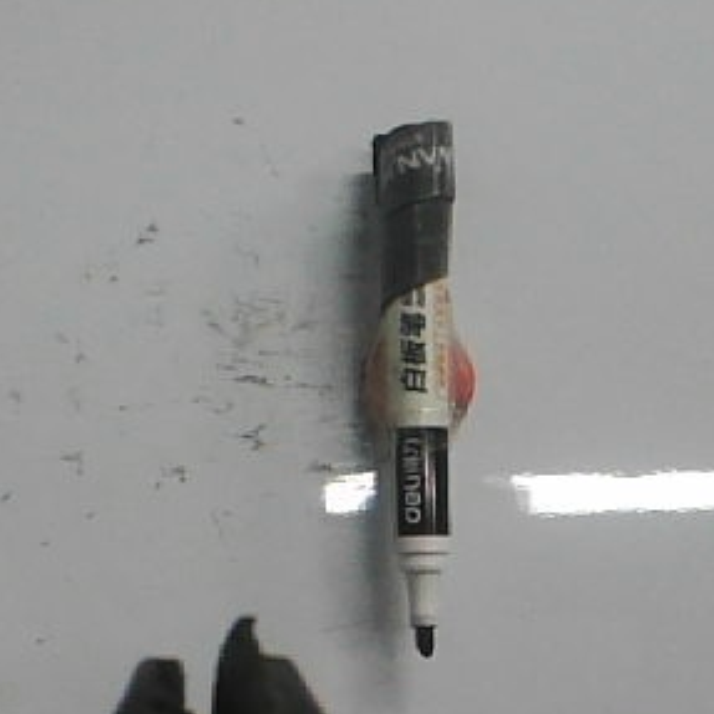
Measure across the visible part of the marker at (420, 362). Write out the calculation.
True span ≈ 13.7 cm
Opposite edges: (420, 123), (420, 653)
Span in pixels = 653 - 123 = 530 px
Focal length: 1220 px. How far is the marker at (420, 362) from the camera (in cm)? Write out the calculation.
Depth = focal length · true span / span in pixels = 1220 · 13.7 / 530 = 31.5 cm
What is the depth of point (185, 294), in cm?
34.3
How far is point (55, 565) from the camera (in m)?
0.336
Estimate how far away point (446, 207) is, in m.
0.317
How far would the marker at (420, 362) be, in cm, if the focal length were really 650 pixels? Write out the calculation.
Depth = focal length · true span / span in pixels = 650 · 13.7 / 530 = 16.8 cm
